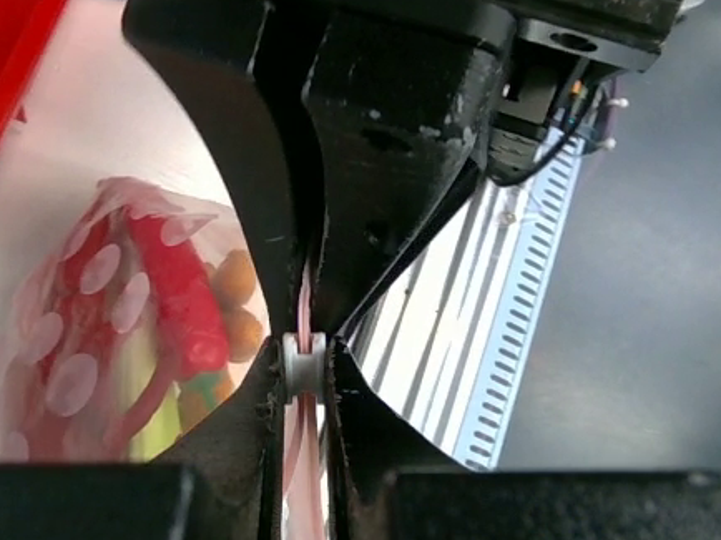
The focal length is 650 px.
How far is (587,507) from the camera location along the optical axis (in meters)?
0.03

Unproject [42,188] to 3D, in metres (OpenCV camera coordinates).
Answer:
(-0.202, -0.052, 0.398)

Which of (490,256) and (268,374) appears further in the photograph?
(490,256)

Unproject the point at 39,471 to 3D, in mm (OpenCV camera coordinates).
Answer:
(-17, 11, 34)

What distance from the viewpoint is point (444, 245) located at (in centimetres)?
51.2

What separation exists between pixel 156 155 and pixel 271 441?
379 millimetres

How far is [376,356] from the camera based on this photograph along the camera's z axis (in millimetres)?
472

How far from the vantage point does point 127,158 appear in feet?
1.39

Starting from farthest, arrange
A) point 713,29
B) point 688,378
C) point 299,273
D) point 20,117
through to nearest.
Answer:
point 713,29, point 688,378, point 20,117, point 299,273

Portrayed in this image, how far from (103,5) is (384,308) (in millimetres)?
290

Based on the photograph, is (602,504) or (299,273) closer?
(602,504)

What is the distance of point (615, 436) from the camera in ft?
1.79

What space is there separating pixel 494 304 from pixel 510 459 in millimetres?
119

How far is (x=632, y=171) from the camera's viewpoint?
0.61m

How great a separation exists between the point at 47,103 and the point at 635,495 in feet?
1.47

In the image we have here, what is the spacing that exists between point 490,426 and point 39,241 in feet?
1.14

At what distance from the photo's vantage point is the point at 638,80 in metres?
0.63

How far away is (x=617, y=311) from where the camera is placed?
22.45 inches

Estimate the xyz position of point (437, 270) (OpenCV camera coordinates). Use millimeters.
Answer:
(59, 0, 506)

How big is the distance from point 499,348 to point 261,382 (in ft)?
1.39

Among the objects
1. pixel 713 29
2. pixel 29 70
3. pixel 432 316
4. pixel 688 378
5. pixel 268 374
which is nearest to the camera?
pixel 268 374

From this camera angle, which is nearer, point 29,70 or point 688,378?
point 29,70

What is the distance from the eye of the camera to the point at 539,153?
0.56 meters
